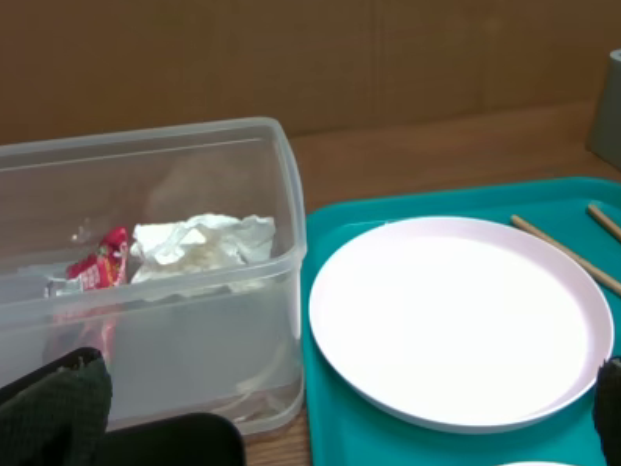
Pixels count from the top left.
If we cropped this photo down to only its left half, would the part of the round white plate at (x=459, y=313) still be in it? no
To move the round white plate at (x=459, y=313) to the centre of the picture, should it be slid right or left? left
